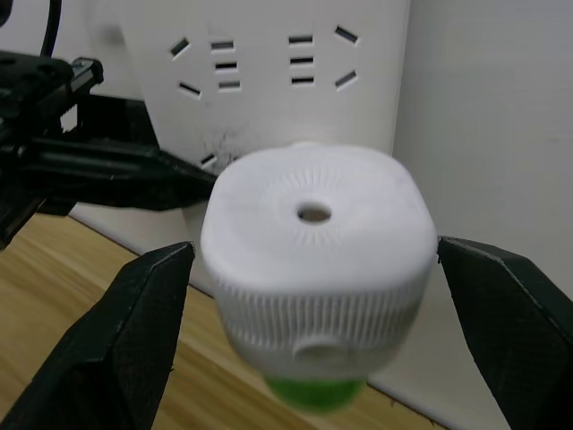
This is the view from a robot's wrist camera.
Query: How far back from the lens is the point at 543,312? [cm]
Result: Around 6.2 cm
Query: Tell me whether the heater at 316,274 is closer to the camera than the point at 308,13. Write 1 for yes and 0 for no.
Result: 1
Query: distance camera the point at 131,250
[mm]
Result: Around 442 mm
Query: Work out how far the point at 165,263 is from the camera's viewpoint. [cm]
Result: Around 7.8 cm
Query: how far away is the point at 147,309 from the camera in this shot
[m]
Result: Around 0.069 m
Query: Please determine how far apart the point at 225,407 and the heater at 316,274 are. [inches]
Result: Around 11.3 in
